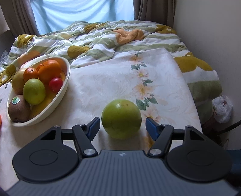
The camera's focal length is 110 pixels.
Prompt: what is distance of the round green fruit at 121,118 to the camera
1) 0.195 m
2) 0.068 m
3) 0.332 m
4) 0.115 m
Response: 4

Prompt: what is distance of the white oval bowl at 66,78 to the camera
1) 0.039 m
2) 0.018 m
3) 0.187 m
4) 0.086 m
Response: 3

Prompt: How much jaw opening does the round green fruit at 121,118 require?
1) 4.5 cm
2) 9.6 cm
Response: 1

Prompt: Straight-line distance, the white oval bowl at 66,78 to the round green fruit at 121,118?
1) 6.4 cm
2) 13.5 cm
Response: 2

